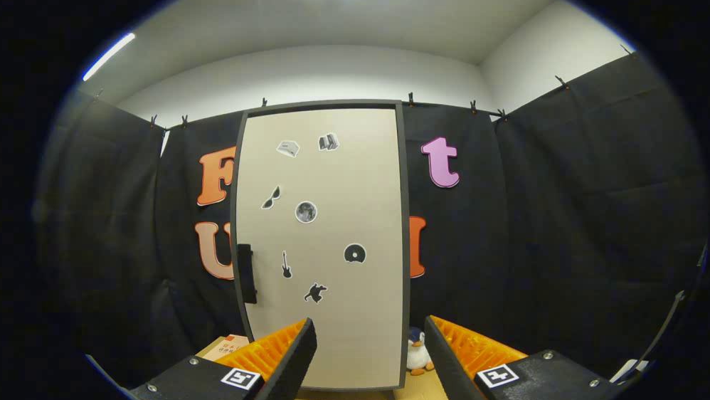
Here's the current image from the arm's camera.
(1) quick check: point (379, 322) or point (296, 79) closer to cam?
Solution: Point (379, 322).
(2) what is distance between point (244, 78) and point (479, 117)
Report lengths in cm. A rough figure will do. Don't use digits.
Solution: One hundred fifty-five centimetres.
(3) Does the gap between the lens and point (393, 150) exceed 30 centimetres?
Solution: Yes.
